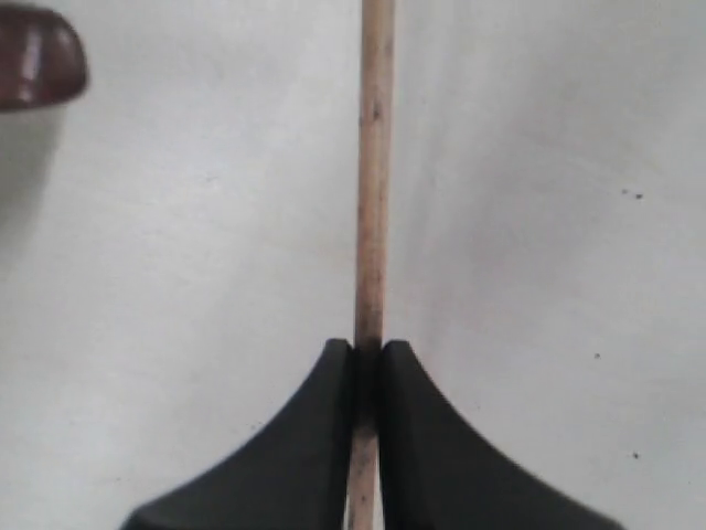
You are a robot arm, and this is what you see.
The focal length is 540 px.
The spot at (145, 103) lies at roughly 16.0cm from the camera.
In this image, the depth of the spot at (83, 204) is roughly 17.2cm.
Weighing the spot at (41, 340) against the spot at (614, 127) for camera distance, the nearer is the spot at (614, 127).
